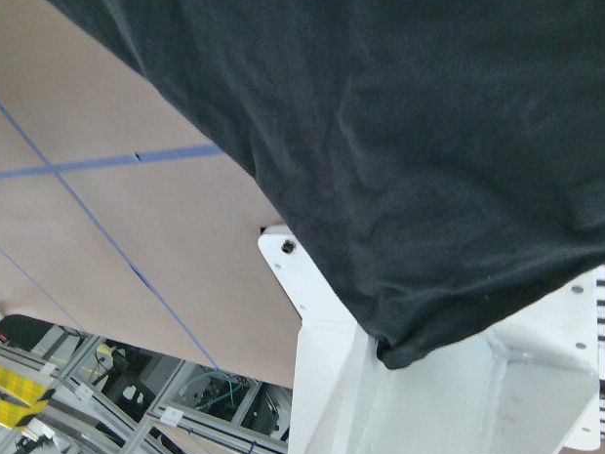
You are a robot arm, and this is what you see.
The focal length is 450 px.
Q1. Estimate depth: the point at (362, 315).
A1. Looks like 12.2 inches.

Q2. As seen in the photo, which lies farther from the camera: the point at (572, 283) or the point at (581, 140)?
A2. The point at (572, 283) is deeper.

Q3. Is the point at (191, 108) at a shallower depth than the point at (493, 70)?
A3. No

